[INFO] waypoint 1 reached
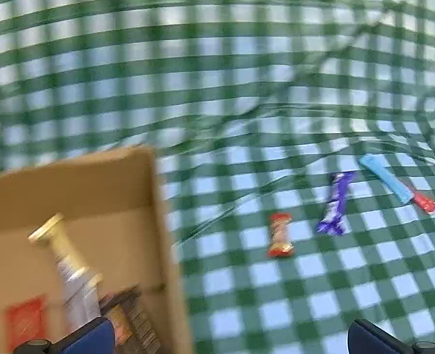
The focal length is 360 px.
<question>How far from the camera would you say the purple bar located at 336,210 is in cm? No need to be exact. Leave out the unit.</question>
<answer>48</answer>
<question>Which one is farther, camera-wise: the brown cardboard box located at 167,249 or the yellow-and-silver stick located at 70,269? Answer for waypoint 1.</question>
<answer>yellow-and-silver stick</answer>
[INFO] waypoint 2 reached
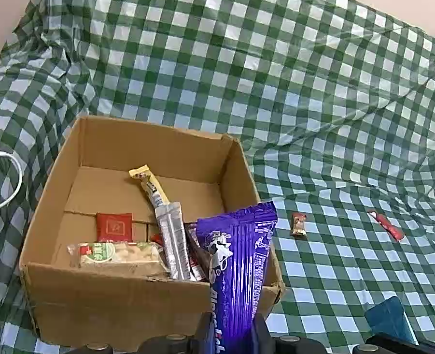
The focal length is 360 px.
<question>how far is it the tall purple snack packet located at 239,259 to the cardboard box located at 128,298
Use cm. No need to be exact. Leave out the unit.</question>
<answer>23</answer>
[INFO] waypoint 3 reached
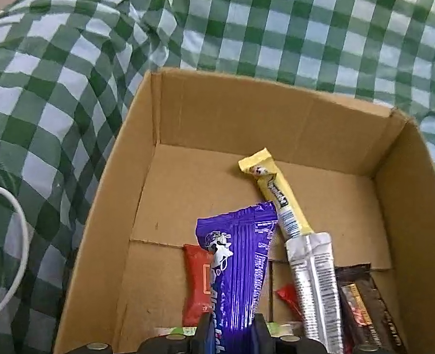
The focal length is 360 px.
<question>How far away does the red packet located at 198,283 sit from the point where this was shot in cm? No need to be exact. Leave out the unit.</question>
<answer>29</answer>
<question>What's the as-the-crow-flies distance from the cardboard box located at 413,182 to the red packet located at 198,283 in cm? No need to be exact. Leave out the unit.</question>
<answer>23</answer>
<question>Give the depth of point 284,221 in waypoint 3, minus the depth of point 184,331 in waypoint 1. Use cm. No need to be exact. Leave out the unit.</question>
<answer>7</answer>
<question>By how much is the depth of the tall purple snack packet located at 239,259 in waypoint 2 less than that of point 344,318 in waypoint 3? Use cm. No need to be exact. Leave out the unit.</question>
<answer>13</answer>
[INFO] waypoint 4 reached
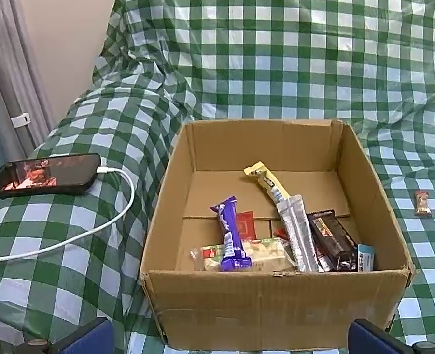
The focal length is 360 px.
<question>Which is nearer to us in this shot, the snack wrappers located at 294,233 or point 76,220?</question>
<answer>point 76,220</answer>
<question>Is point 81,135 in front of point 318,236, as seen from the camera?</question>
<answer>no</answer>
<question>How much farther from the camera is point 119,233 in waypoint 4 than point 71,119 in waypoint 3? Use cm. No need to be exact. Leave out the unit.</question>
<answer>13</answer>
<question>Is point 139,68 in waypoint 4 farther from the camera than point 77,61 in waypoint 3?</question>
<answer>yes</answer>
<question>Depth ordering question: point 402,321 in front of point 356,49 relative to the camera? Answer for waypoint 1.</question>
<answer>yes</answer>
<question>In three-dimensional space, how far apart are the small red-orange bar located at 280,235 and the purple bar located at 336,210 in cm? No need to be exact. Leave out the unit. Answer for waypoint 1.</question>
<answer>9</answer>
